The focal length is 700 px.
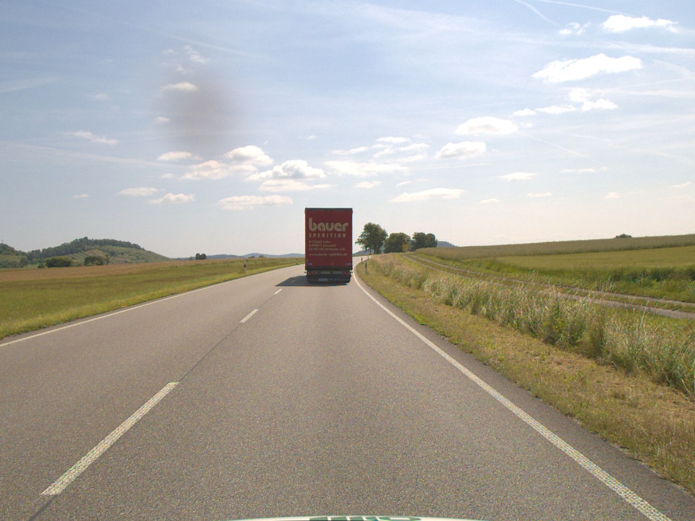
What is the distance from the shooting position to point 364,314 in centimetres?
1853

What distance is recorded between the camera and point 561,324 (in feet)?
43.1

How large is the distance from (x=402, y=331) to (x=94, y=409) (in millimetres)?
8472

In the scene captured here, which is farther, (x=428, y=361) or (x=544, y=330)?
(x=544, y=330)

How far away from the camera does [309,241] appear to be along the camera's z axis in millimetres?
36843

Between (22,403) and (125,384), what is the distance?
4.29ft

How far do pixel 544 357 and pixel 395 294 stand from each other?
17.9m

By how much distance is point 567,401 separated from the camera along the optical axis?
7495 millimetres

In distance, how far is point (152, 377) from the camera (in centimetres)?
877

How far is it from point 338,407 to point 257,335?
661 cm

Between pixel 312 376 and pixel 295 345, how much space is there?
3.05 meters

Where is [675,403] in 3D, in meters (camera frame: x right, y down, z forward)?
(3.51, 1.46, 7.63)

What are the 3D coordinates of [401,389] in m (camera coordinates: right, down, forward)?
(0.63, 1.43, 8.20)

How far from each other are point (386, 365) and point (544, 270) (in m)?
32.5

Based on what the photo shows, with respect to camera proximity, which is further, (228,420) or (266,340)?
(266,340)

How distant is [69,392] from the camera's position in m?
7.83

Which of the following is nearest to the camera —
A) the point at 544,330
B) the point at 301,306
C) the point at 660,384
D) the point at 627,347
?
the point at 660,384

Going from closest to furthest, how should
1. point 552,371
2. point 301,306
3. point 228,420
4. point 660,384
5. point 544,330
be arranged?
point 228,420
point 660,384
point 552,371
point 544,330
point 301,306

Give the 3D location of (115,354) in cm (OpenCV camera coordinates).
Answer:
(-360, 140, 1079)

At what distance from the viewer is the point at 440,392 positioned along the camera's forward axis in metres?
8.09

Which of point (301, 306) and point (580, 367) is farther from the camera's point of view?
point (301, 306)

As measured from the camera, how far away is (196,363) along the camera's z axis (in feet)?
32.4

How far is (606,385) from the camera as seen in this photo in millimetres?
8482
